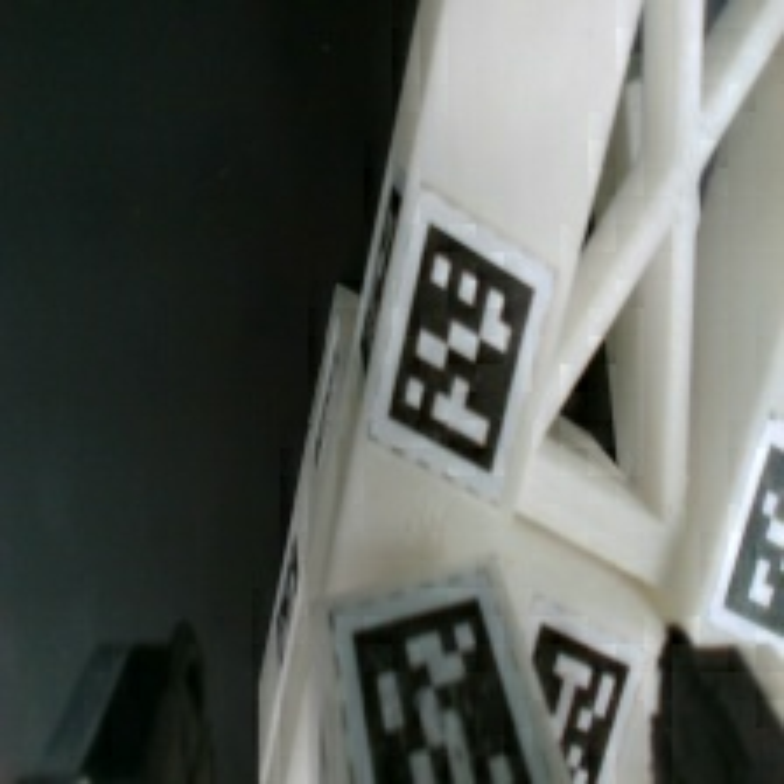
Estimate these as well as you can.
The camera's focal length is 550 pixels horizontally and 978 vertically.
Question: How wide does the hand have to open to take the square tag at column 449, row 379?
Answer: Approximately 2.7 cm

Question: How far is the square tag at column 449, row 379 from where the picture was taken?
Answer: Approximately 9.9 cm

